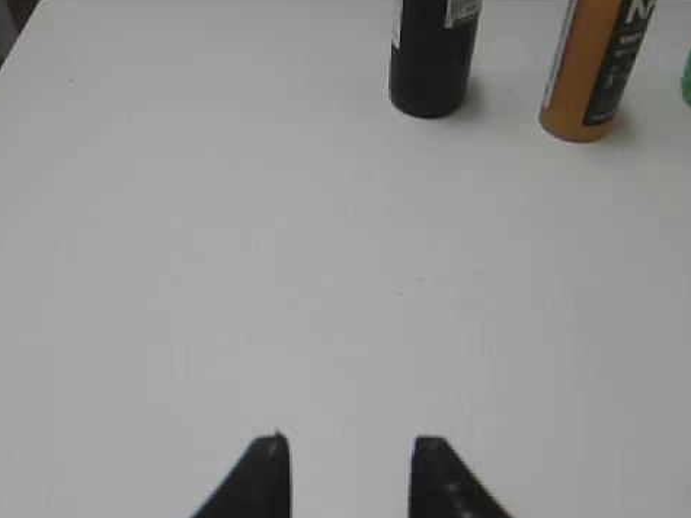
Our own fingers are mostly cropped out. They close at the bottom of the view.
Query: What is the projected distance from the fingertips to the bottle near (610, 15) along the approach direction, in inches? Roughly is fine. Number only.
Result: 15
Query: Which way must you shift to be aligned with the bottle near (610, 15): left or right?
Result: right
